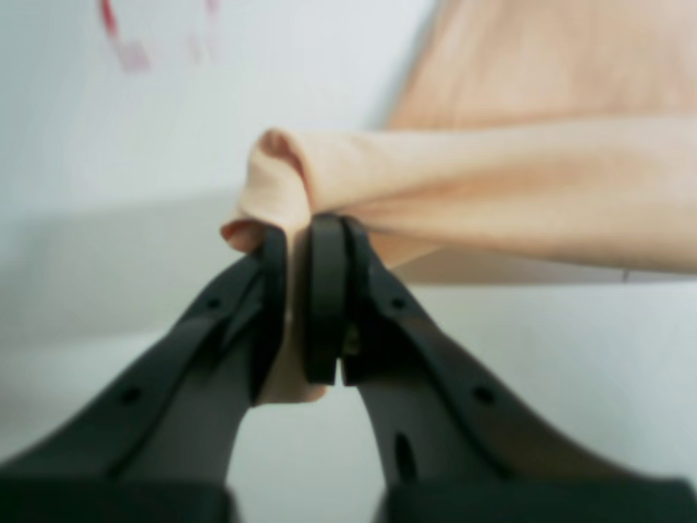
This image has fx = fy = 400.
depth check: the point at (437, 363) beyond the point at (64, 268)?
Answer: nope
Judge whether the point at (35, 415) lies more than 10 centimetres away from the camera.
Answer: yep
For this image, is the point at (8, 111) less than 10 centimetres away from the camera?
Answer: nope
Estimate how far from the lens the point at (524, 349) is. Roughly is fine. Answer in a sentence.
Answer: By my estimate, the point at (524, 349) is 22 centimetres from the camera.
